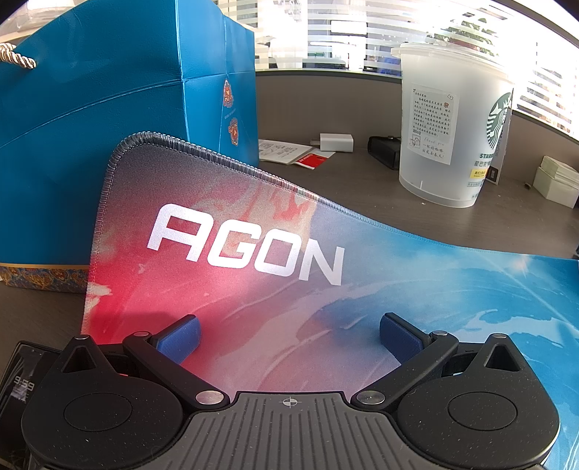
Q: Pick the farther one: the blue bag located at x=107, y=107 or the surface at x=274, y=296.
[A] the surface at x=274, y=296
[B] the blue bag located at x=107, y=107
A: A
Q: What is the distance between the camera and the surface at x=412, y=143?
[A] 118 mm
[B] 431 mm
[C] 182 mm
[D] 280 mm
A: D
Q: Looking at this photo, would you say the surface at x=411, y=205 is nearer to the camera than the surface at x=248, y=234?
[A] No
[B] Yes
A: A
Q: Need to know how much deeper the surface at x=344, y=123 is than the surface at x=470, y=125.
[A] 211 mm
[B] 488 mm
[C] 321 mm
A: A
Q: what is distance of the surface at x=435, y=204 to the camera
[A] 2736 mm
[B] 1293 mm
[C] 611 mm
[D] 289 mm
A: D
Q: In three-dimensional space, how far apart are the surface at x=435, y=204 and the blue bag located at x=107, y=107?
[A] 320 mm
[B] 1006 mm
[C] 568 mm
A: A
